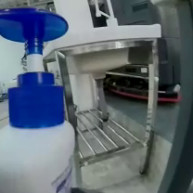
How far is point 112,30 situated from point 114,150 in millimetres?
541

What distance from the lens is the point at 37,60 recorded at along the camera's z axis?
0.072m

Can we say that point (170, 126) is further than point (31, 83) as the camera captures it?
Yes

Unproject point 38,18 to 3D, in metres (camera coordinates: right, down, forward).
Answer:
(-0.026, -0.040, 0.064)

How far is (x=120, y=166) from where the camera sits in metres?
0.925

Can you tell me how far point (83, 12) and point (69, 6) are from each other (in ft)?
0.425

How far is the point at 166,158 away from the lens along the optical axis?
69.0cm

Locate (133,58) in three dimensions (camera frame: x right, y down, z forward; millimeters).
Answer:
(180, -180, 725)

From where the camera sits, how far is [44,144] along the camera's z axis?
0.184ft

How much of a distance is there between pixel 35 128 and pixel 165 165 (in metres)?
0.816

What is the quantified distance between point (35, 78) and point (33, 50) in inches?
0.67

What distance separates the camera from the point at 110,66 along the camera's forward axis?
673mm

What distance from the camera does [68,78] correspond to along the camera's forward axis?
20.17 inches

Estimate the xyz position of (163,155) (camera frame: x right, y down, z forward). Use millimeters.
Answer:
(359, 279, 709)

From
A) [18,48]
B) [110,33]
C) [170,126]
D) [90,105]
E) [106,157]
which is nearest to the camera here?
[110,33]

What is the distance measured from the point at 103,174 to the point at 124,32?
0.790 meters

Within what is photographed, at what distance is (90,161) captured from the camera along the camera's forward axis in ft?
2.119

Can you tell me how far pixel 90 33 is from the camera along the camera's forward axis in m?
0.504

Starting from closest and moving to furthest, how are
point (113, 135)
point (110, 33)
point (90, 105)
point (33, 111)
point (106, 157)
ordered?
point (33, 111)
point (110, 33)
point (106, 157)
point (113, 135)
point (90, 105)

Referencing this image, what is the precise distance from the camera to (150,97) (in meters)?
0.731

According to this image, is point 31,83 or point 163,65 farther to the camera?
point 163,65

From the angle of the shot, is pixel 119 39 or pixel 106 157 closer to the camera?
pixel 119 39

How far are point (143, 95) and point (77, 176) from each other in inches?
30.84
